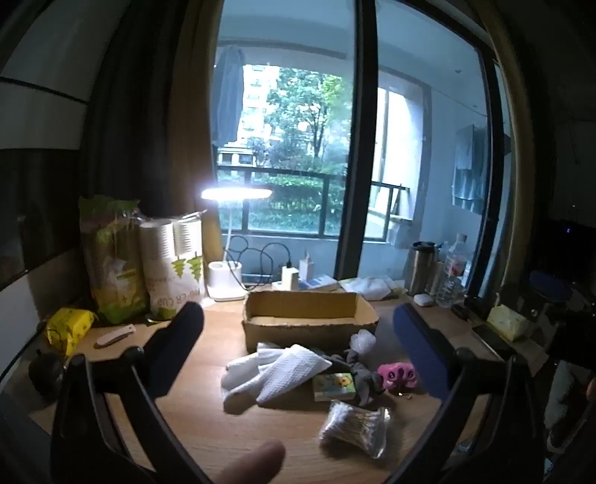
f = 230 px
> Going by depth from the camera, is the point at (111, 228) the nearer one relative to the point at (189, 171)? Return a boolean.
true
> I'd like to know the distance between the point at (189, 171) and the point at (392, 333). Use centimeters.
~62.4 cm
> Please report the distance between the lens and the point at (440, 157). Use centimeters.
~183.9 cm
